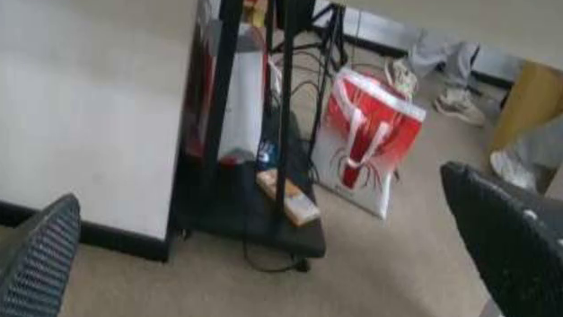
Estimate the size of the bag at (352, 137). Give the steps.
Real size ≈ 26.1 cm
Opposite edges: (321, 125), (402, 157)
Apparent size = √((402 - 321)² + (157 - 125)²) = 87 px
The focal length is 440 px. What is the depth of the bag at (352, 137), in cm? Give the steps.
Distance = focal length · real size / apparent size = 440 · 26.1 / 87 = 132.0 cm
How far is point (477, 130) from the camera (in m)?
2.262
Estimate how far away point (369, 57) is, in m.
2.877
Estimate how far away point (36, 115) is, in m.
0.922
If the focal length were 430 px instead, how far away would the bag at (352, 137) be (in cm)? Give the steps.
Distance = focal length · real size / apparent size = 430 · 26.1 / 87 = 129.0 cm
